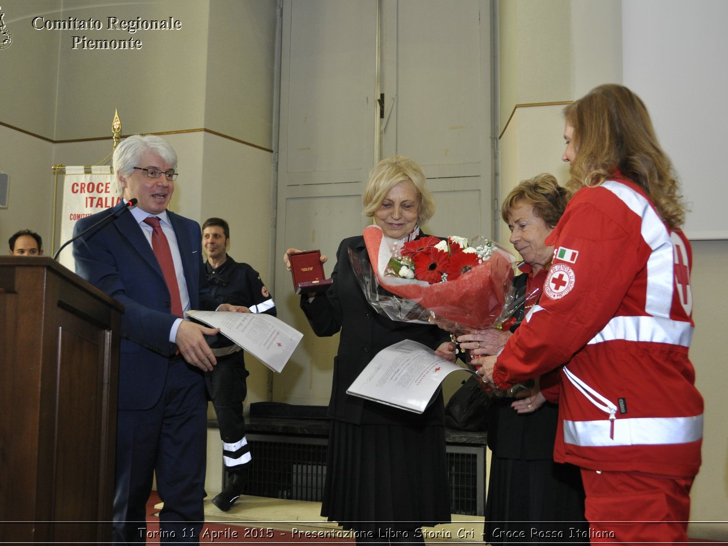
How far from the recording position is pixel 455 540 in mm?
3602

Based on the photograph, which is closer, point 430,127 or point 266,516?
point 266,516

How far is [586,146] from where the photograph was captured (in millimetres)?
1623

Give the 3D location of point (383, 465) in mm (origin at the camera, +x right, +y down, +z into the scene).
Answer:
(67, 657, 2286)

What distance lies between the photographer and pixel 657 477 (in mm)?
1414

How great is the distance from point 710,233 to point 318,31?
3.76 meters

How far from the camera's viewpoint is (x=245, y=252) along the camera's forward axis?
219 inches

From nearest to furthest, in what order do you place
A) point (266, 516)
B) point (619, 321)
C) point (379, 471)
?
1. point (619, 321)
2. point (379, 471)
3. point (266, 516)

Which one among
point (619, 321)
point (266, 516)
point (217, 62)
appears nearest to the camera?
point (619, 321)

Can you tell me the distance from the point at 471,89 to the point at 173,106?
7.81 feet

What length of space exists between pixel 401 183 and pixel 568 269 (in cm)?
112

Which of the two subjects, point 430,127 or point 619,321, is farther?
point 430,127

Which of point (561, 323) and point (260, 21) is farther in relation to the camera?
point (260, 21)

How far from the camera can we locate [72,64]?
5.66m

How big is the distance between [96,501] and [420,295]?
1050 mm

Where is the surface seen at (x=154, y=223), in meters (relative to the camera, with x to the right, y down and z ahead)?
(-0.75, -0.18, 2.43)

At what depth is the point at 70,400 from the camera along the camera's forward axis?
162cm

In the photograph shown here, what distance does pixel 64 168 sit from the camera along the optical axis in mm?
4852

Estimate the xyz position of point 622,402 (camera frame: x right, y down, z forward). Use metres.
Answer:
(0.56, 0.28, 1.44)

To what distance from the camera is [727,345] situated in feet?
11.6

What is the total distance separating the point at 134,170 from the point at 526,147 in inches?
102

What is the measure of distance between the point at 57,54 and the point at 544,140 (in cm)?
411

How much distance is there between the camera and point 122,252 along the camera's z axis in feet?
7.51
